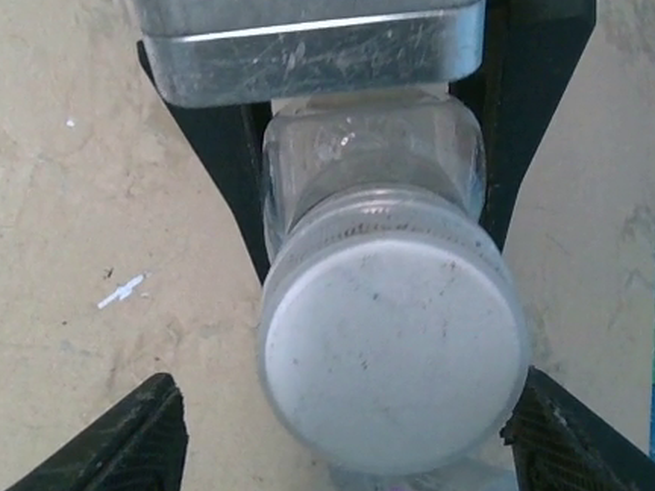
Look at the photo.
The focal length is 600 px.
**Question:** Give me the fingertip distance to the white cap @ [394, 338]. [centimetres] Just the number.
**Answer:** 2.1

